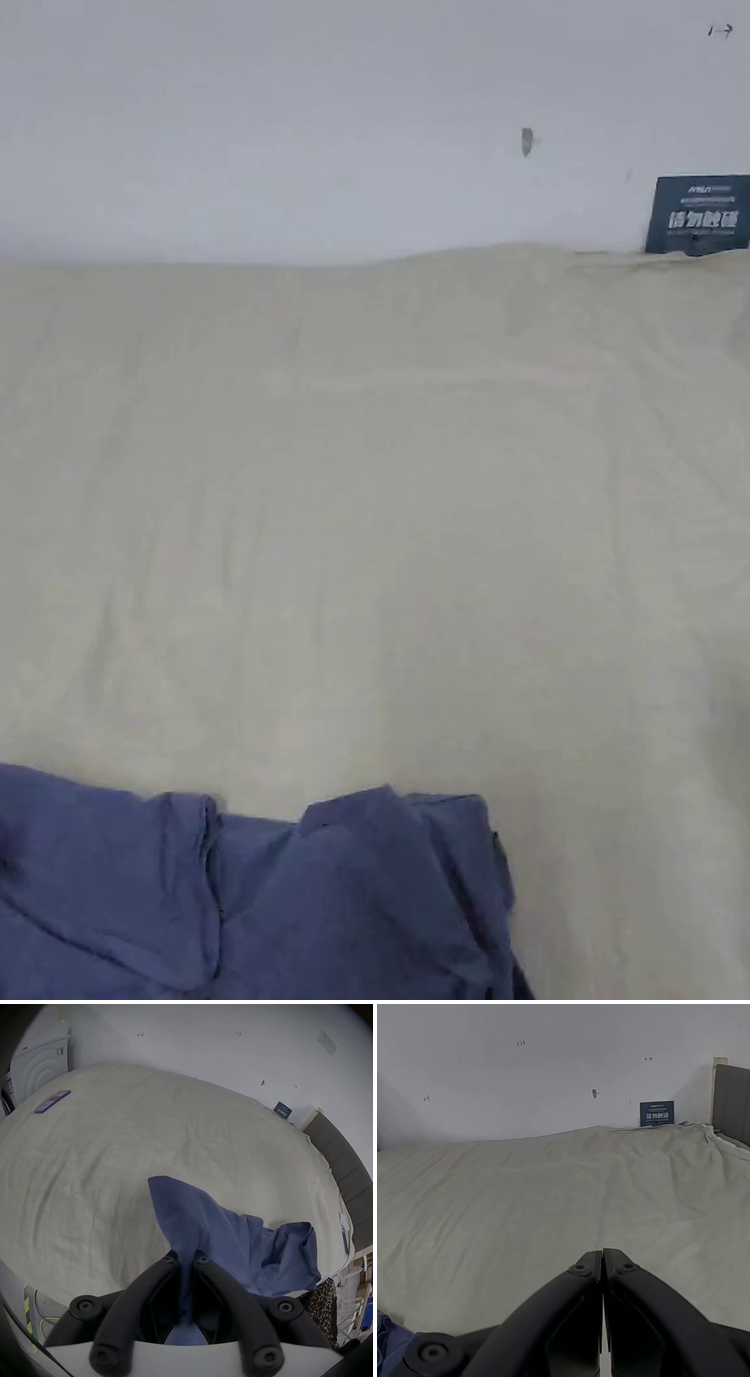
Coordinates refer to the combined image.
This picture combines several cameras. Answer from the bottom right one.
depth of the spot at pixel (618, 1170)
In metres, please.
About 0.755 metres from the camera.

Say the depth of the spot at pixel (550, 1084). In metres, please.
Roughly 1.115 metres.

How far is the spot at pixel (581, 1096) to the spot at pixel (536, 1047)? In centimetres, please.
It's about 33.3 centimetres.

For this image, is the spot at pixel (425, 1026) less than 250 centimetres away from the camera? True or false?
True.

